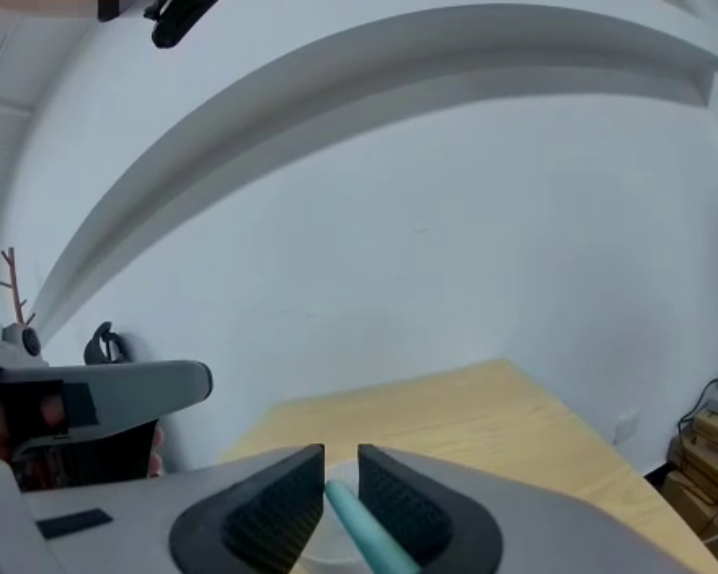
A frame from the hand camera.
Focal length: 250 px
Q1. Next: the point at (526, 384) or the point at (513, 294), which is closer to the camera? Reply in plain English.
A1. It's the point at (526, 384).

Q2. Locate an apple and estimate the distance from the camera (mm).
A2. I can't tell, because I don't see any apple.

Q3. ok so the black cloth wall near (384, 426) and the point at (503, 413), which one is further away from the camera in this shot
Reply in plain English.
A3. I can't answer that: there isn't a black cloth wall in the photo.

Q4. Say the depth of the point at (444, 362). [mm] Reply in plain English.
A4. I'd estimate 545 mm.

